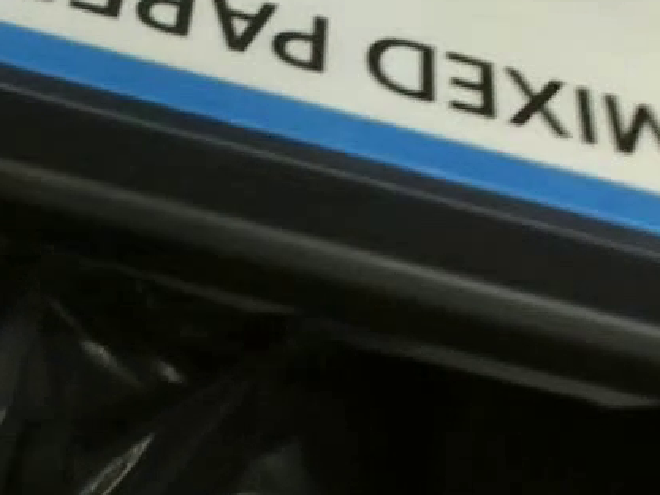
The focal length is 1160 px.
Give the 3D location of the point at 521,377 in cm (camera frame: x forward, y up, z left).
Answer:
(23.2, -2.5, -3.7)

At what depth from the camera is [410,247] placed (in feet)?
0.70

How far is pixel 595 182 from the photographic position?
23.9 centimetres

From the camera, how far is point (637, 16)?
0.917ft

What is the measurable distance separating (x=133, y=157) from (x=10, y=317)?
415 mm

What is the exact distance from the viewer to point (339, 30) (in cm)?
24.4

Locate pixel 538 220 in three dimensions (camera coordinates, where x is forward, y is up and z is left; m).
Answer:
(0.227, 0.005, -0.039)

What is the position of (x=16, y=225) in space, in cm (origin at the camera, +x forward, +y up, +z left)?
(20.2, 0.4, 5.6)

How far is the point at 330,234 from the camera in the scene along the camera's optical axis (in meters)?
0.21

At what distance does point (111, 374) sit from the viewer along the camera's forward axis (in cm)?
59.7

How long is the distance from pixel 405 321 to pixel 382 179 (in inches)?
1.07

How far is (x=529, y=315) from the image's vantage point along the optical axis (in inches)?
8.50

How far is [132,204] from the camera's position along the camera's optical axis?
20.0 cm

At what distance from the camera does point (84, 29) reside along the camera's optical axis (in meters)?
0.22
